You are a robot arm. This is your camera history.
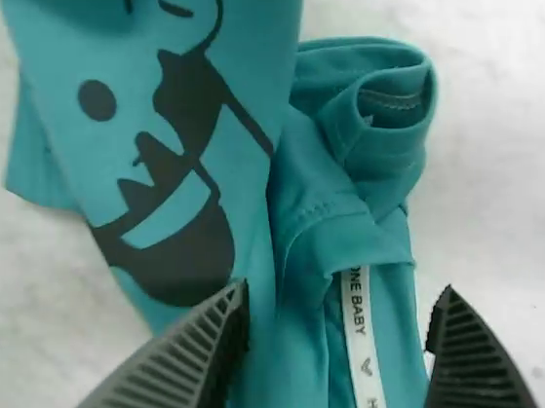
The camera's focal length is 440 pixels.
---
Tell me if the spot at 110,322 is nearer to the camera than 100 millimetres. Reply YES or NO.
NO
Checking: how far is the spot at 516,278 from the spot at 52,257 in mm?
202 millimetres
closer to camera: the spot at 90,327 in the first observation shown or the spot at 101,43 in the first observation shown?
the spot at 101,43 in the first observation shown
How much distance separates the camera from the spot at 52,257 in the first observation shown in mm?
199 millimetres
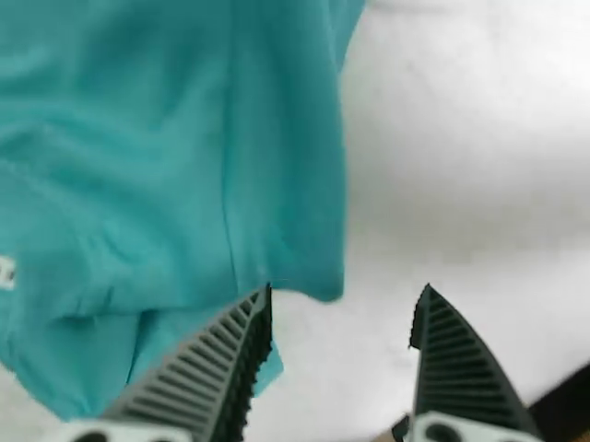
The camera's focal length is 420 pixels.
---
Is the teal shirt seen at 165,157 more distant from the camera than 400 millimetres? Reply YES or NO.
NO
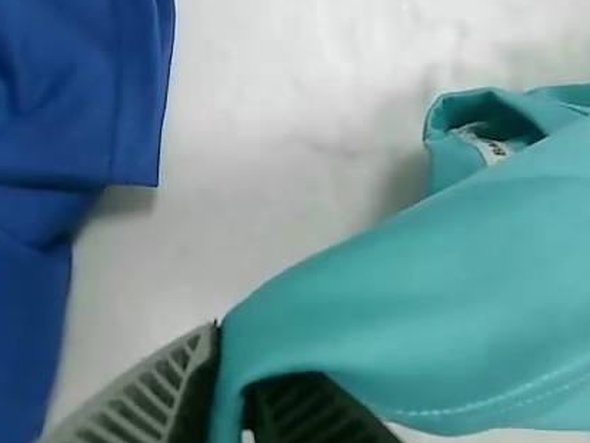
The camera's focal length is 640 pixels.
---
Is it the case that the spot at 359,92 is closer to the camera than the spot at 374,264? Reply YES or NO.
NO
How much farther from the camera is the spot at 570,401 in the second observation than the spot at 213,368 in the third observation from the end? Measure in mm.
127 millimetres
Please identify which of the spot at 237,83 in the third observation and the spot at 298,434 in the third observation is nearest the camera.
the spot at 298,434 in the third observation
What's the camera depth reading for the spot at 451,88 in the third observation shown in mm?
225 millimetres
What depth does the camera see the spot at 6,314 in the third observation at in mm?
224 millimetres
